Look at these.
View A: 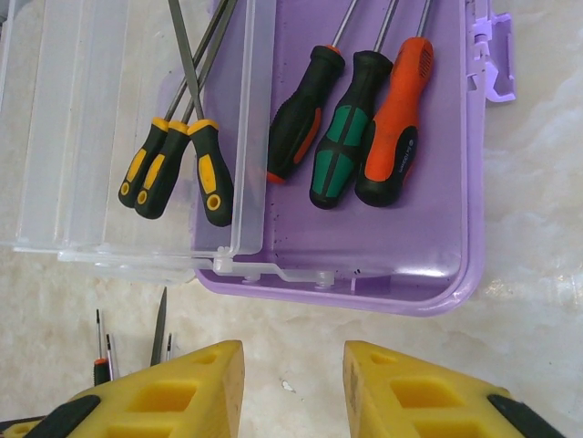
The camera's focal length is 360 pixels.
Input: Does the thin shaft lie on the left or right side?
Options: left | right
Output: right
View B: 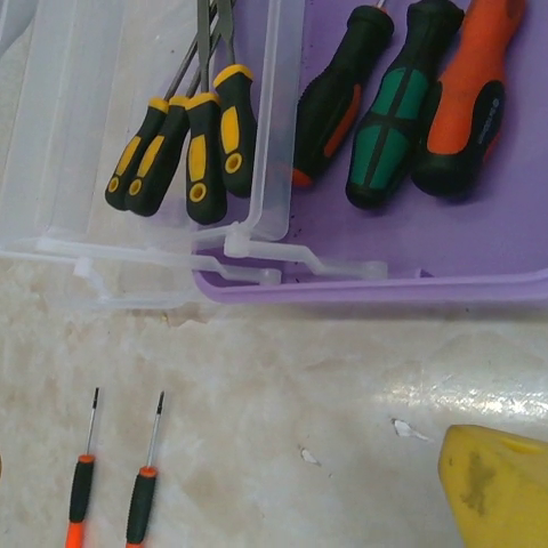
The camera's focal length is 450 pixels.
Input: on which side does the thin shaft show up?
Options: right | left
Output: left
